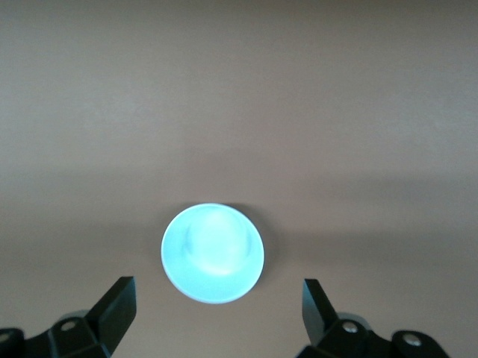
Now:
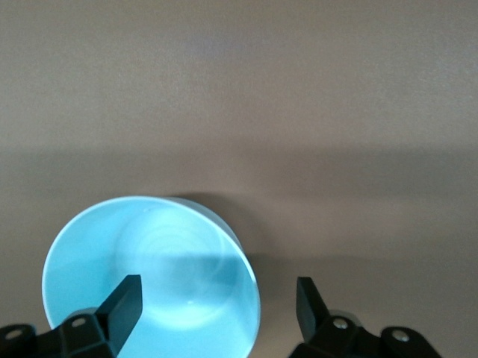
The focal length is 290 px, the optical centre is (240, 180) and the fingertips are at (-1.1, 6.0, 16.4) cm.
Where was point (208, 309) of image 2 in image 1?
[233, 264]
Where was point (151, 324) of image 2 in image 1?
[203, 273]
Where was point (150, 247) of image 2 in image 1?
[206, 230]
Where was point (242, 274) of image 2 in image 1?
[255, 244]
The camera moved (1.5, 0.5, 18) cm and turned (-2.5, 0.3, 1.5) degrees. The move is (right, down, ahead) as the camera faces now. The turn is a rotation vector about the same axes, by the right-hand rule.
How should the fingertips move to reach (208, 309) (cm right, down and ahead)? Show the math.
Same point in image 1: (233, 264)
Lens distortion: small
Without the rotation = (233, 264) rotated by (2.5, -0.3, -1.5) degrees = (234, 251)
Shift in y = 251 − 309 = -58 px
Pixels from centre = 251 − 180 = 71 px
Depth = (focal length × move down − pixels from centre × move ahead) ÷ shift = (290 × 0.5 − 71 × 18) ÷ (-58) = (145 − 1278) ÷ (-58) = -1133 ÷ (-58) = 19.5 cm
Right of the camera = (x − centre x) × depth ÷ focal length = (208 − 240) × 19.5 ÷ 290 = -2.2 cm
Down from the camera = (y − centre y) × depth ÷ focal length = (309 − 180) × 19.5 ÷ 290 = 8.7 cm
From the fingertips = (right, down, depth) − fingertips = (-2.2, 8.7, 19.5) − (-1.1, 6.0, 16.4) = (-1.1, 2.7, 3.1) cm
Is that point where the fingertips would close? no
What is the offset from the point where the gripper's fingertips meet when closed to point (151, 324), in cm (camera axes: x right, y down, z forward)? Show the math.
Same point in image 1: (203, 273)
Lens distortion: small
Without the rotation = (203, 273) rotated by (2.5, -0.3, -1.5) degrees = (204, 260)
Shift in y = 260 − 324 = -64 px
Pixels from centre = 260 − 180 = 80 px
Depth = (focal length × move down − pixels from centre × move ahead) ÷ shift = (290 × 0.5 − 80 × 18) ÷ (-64) = (145 − 1440) ÷ (-64) = -1295 ÷ (-64) = 20.2 cm
Right of the camera ≈ -6.3 cm
Down from the camera ≈ 10.2 cm
From the fingertips = (right, down, depth) − fingertips = (-6.3, 10.2, 20.2) − (-1.1, 6.0, 16.4) = (-5.2, 4.2, 3.8) cm
Is that point where the fingertips would close? no
